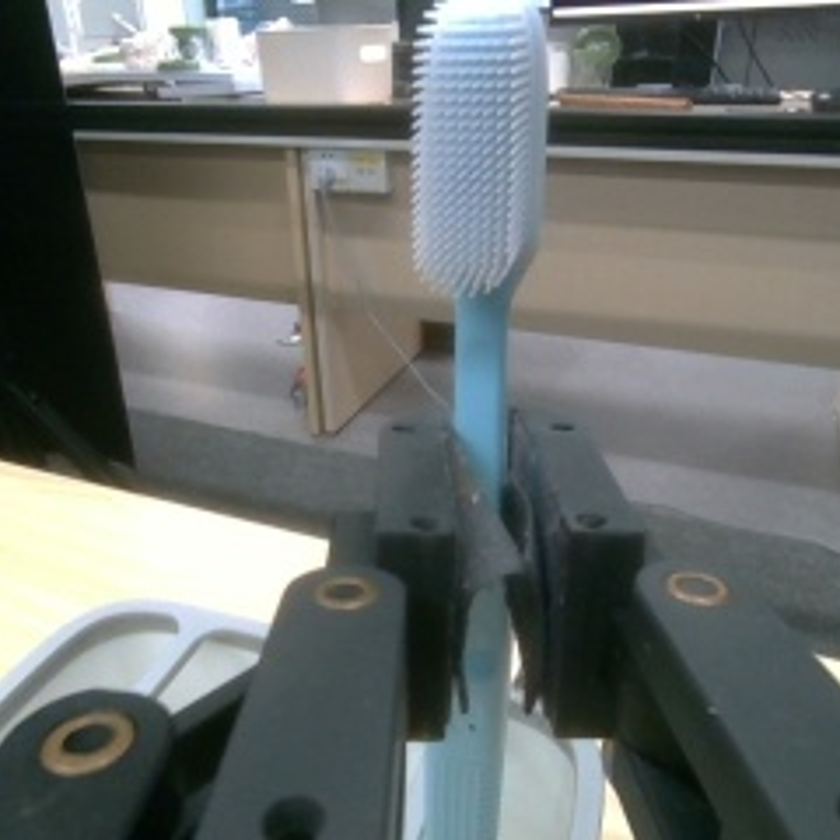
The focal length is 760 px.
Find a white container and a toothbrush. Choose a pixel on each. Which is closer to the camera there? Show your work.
White container: at (327, 61), depth: about 147.2 cm
Toothbrush: at (481, 61), depth: about 8.2 cm
Depths: 8.2 < 147.2
Closer: toothbrush
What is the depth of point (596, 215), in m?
1.367
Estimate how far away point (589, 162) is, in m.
1.330
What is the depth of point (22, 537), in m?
0.443
